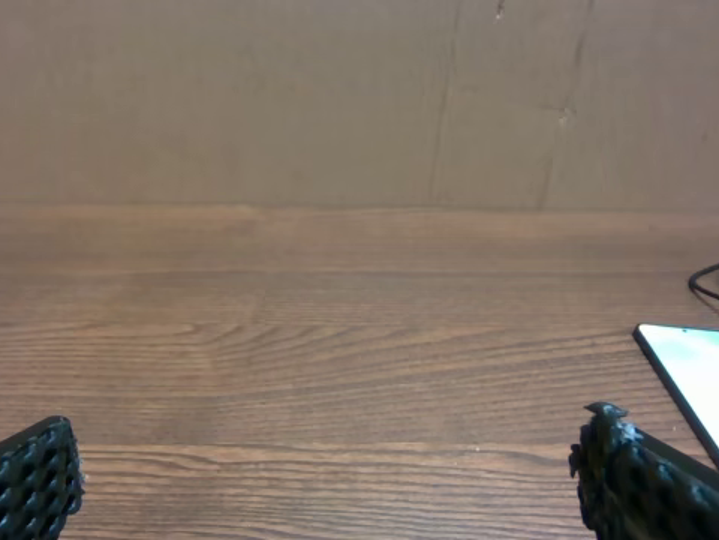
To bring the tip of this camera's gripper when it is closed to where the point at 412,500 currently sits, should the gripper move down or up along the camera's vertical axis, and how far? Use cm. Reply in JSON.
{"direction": "down", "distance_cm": 9.3}

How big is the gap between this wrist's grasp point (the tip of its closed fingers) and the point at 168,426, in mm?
242

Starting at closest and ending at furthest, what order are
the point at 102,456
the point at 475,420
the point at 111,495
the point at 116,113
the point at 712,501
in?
1. the point at 712,501
2. the point at 111,495
3. the point at 102,456
4. the point at 475,420
5. the point at 116,113

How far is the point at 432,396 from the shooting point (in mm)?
342

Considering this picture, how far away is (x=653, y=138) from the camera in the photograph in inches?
24.68

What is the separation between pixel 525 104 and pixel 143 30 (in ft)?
1.44

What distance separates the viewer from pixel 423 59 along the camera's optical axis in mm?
552

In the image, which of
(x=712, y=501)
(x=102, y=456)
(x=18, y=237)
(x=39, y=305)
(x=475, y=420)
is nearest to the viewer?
(x=712, y=501)

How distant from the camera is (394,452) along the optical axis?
0.30m

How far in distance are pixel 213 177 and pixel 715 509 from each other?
0.58 metres

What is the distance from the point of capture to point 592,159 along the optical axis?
2.069 feet

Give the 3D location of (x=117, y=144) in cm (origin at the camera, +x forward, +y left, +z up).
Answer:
(55.5, 28.9, 14.9)

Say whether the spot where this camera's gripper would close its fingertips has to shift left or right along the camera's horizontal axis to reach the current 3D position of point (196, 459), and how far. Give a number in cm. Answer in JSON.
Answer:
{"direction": "left", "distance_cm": 8.7}

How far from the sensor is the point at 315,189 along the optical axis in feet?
2.00

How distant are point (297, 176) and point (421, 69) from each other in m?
0.19

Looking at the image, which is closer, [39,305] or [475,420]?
[475,420]

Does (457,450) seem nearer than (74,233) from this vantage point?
Yes

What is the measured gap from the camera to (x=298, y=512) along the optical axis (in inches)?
10.16

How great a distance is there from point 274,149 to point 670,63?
464mm

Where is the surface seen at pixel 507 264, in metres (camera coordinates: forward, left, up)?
(0.513, -0.149, 0.005)

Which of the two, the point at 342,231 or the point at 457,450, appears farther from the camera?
the point at 342,231

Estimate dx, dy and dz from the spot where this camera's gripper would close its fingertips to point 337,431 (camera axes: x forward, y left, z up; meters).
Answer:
(0.213, 0.004, -0.068)

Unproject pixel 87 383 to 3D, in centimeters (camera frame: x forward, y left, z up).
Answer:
(32.4, 19.1, -8.0)

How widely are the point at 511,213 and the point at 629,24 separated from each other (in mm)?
236

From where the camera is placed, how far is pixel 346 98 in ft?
1.84

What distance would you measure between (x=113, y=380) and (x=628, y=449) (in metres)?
0.33

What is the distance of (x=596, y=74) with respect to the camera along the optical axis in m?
0.58
